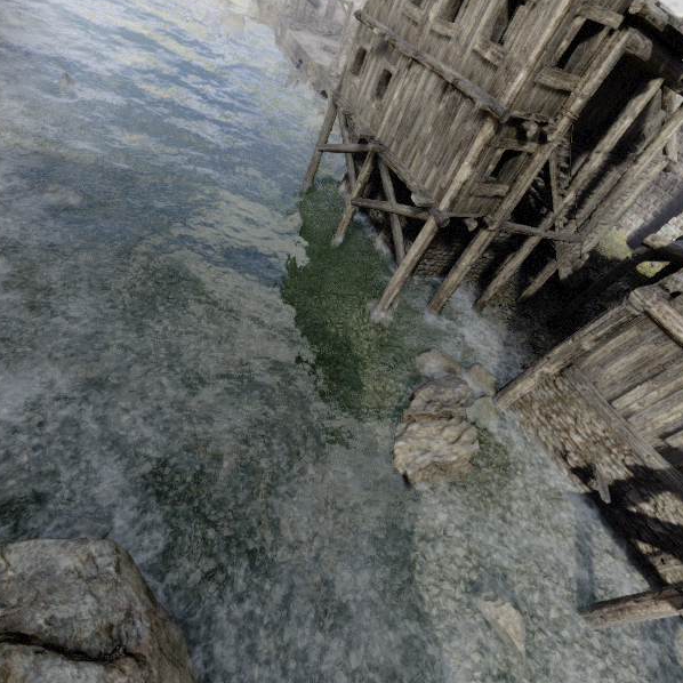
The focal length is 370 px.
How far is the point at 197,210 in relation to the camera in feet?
49.4

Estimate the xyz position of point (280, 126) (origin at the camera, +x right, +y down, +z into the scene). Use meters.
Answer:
(-4.13, -14.47, 24.19)

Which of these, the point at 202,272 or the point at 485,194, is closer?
the point at 485,194

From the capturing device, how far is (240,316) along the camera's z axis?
11.8 m

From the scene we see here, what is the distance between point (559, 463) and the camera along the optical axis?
35.7 feet

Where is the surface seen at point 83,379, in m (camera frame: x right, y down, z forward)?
(-6.19, 0.91, 8.64)

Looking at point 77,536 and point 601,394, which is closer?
point 77,536

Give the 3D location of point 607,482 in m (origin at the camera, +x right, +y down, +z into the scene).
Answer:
(6.95, 3.69, 9.81)

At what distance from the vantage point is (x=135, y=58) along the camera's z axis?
2427 cm

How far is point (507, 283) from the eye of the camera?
56.8 ft

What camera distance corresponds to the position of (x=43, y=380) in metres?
8.27

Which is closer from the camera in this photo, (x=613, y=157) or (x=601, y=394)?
(x=601, y=394)

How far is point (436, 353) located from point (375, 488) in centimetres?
516

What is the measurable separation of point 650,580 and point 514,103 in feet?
40.1

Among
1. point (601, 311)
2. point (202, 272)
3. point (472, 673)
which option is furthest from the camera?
point (601, 311)

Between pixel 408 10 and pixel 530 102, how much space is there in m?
5.93

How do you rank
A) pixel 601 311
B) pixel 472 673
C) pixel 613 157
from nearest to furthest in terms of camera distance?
1. pixel 472 673
2. pixel 613 157
3. pixel 601 311

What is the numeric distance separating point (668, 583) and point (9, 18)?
38155 mm

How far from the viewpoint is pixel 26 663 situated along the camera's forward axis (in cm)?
422

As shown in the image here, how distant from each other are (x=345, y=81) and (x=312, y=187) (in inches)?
211

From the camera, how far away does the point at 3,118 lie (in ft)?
47.0

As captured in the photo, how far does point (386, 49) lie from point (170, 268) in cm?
1088

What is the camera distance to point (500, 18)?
29.4 feet
